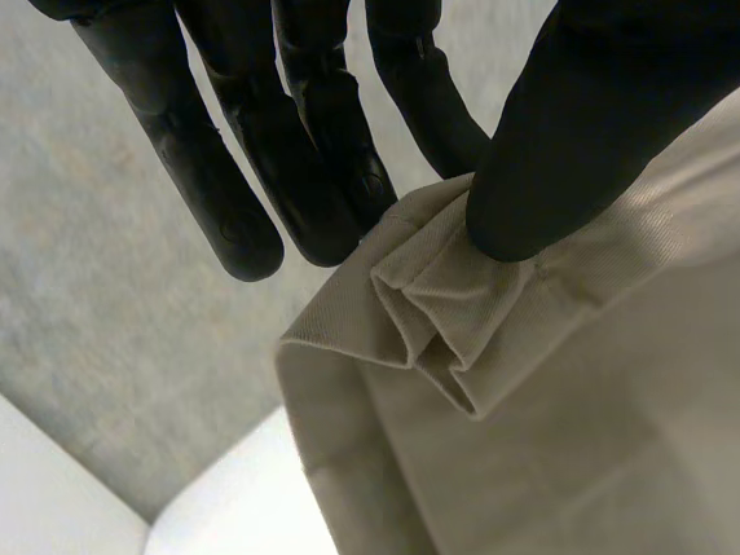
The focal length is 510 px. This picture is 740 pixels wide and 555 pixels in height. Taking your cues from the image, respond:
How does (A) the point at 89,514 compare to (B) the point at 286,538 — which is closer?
(B) the point at 286,538

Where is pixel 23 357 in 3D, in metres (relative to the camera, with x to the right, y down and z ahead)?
(-0.458, 0.106, 0.681)

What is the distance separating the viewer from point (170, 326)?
72.0 centimetres

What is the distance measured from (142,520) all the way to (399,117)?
0.695 m

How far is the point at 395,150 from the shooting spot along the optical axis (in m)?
0.766

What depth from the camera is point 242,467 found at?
675 mm

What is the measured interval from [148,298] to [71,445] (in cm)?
23.0

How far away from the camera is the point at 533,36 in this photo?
79.4 cm

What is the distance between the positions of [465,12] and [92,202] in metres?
0.602

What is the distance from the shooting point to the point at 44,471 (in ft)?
2.103

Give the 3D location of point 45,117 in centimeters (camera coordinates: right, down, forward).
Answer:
(-41.0, -20.3, 64.6)

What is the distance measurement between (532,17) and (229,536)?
837mm

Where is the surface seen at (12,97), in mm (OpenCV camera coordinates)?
(-443, -223, 634)

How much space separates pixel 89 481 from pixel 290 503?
14.05 inches

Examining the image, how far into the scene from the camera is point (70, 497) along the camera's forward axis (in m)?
0.644

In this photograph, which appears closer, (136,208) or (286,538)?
(286,538)

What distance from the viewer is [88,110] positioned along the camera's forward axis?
2.157 feet

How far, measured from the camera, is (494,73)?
0.787 m

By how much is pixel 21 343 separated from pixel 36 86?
332 mm

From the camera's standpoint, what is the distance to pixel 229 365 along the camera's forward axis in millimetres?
748
